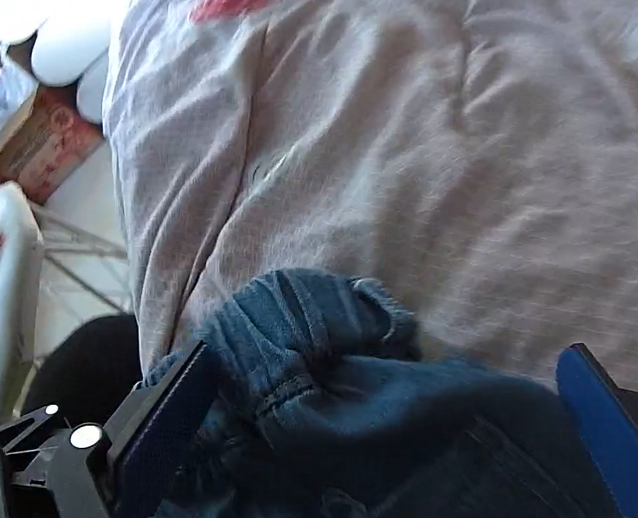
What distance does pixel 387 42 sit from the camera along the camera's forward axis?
0.185 metres

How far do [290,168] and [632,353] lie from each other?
0.151 meters

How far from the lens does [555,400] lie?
0.093m

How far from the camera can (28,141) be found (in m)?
1.025

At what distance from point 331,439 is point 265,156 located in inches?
5.50

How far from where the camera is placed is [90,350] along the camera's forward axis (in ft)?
0.726

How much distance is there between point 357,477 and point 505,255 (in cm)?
9.1

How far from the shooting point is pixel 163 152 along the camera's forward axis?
0.722 ft

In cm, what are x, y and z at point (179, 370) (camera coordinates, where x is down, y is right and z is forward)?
(2.8, -3.5, 10.0)

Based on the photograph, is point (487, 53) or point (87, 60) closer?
point (487, 53)

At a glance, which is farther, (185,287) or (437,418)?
(185,287)

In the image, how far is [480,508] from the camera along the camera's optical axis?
0.091 metres

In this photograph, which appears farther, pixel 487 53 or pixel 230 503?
pixel 487 53

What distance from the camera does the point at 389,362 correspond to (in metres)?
0.103

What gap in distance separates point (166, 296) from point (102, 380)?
0.069 meters

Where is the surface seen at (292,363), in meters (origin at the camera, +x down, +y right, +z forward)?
(0.026, -0.007, 0.105)

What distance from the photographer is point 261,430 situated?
11.0cm
